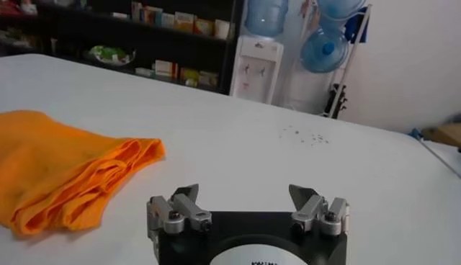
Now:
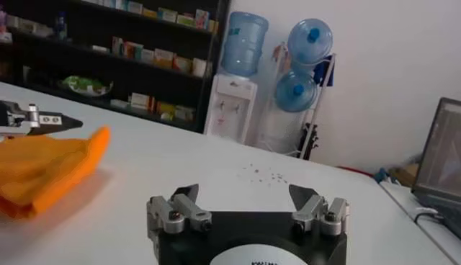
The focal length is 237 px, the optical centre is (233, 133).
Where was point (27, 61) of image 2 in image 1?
[53, 33]
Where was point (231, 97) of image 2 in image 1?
[256, 60]
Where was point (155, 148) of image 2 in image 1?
[197, 113]
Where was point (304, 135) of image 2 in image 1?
[332, 97]
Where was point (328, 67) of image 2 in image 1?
[362, 21]
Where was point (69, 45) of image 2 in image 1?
[90, 14]
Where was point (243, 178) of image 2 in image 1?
[285, 139]
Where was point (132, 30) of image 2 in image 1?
out of view
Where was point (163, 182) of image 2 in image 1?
[212, 144]
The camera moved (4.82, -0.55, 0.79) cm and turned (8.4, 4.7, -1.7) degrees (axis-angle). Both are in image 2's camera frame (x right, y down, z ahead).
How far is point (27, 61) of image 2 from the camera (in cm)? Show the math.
Same point in image 1: (53, 33)
Lens distortion: small
Corrected for the turn = (53, 33) rotated by (-8.4, -4.7, 1.7) degrees = (34, 61)
Parallax in x = 34 − 27 = 7 px, too small to triangulate
Depth ≈ 201.0 cm
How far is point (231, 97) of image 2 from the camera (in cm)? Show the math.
Same point in image 1: (256, 60)
Lens distortion: small
Corrected for the turn = (256, 60) rotated by (-8.4, -4.7, 1.7) degrees = (238, 97)
Parallax in x = 238 − 231 = 7 px, too small to triangulate
Depth ≈ 159.5 cm
